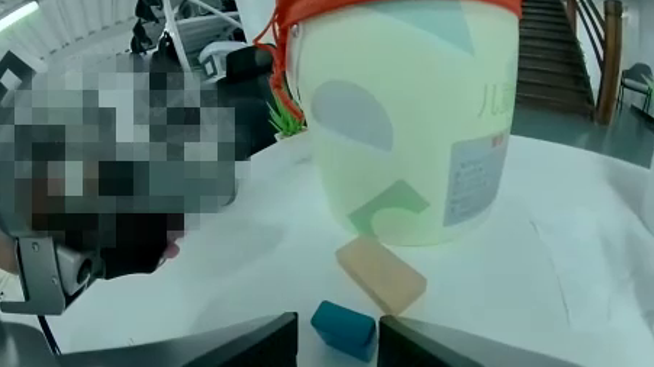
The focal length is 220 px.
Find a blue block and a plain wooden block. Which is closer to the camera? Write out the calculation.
Blue block: at (347, 331), depth ≈ 9.6 cm
Plain wooden block: at (392, 285), depth ≈ 12.8 cm
Compare the depths: 9.6 < 12.8
Answer: blue block
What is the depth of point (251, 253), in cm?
19.5
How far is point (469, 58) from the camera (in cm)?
8.7
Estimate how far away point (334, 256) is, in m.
0.174
